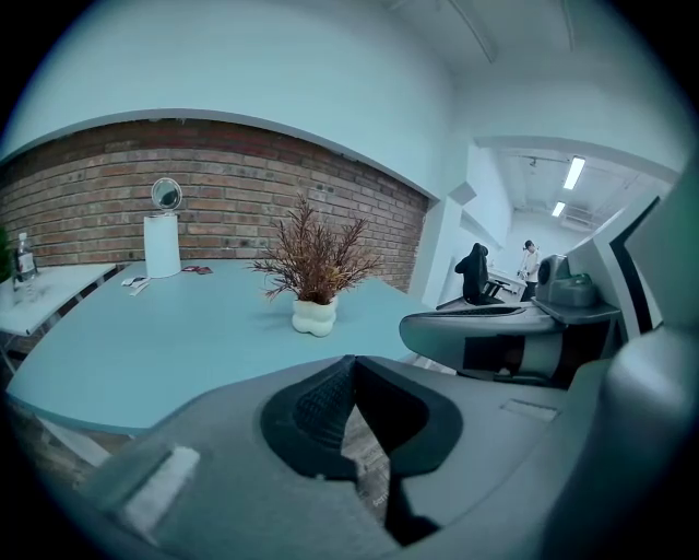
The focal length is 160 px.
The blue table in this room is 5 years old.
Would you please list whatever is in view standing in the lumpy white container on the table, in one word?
Plant

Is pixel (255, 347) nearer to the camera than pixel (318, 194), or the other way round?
pixel (255, 347)

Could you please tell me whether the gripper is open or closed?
The gripper looks closed, with the tips of its fingers meeting.

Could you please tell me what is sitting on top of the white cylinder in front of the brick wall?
A round mirror

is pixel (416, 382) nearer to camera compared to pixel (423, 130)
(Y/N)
Y

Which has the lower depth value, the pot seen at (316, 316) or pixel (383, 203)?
pot seen at (316, 316)

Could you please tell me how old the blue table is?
The blue table is 5 years old.

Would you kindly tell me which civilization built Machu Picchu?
The Inca

